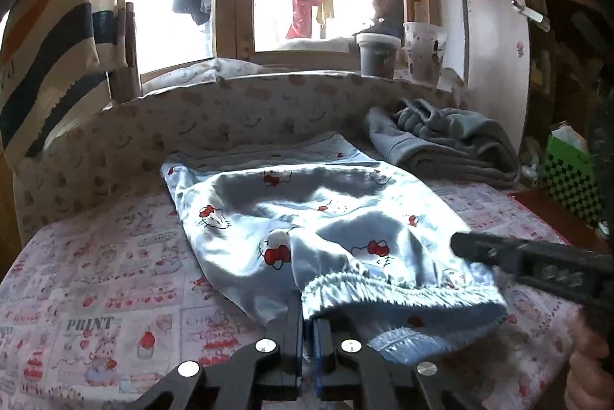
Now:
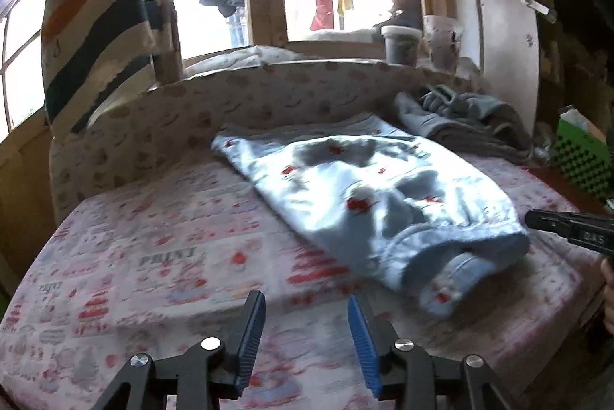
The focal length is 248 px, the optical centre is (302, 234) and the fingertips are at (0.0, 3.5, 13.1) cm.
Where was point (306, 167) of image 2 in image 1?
[230, 205]
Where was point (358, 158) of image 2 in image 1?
[299, 190]
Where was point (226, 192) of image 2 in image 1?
[156, 241]
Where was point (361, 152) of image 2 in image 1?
[305, 183]
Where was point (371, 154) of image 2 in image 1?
[316, 186]
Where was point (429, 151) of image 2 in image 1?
[388, 182]
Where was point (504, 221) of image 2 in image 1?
[471, 286]
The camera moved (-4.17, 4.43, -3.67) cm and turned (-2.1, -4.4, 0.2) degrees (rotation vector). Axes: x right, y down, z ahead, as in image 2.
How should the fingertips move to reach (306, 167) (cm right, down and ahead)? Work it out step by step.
Match in image 1: (230, 205)
Lens distortion: small
Corrected for the turn = (230, 205) rotated by (2.1, 4.4, -0.2) degrees = (250, 197)
Disparity in x = 250 - 306 = -56 px
Pixels from centre = 250 - 302 = -52 px
Depth = (focal length * move right - pixels from centre * move ahead) / disparity = (248 * (-4.17) - (-52) * (-3.67)) / (-56) = (-1034.16 - 190.84) / (-56) = -1225 / (-56) = 21.9 cm
Right of the camera = (x - centre x) * depth / focal length = (306 - 302) * 21.9 / 248 = 0.4 cm
Down from the camera = (y - centre y) * depth / focal length = (167 - 234) * 21.9 / 248 = -5.9 cm
From the fingertips = (right, down, depth) - fingertips = (0.4, -5.9, 21.9) - (0.0, 3.5, 13.1) = (0.4, -9.4, 8.8) cm
Would closing now pinch that exact spot? no
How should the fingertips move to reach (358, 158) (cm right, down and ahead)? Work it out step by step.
Match in image 1: (299, 190)
Lens distortion: too large to triangulate
Estimated depth ~ 26.3 cm
Right of the camera ~ 6.3 cm
Down from the camera ~ -8.5 cm
From the fingertips = (right, down, depth) - fingertips = (6.3, -8.5, 26.3) - (0.0, 3.5, 13.1) = (6.3, -12.0, 13.2) cm
Would closing now pinch that exact spot? no
